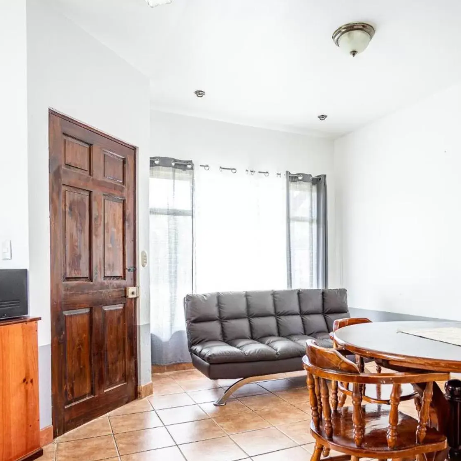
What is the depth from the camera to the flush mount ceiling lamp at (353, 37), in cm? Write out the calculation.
Edges: (371, 25), (350, 55)
Actual size parallel to the image plane ≈ 26.1 cm
Size in the image = sqrt((371 - 350)^2 + (55 - 25)^2) = 37 px
Focal length ≈ 390 px
Depth = focal length * actual size / size in the image = 390 * 26.1 / 37 = 275.1 cm
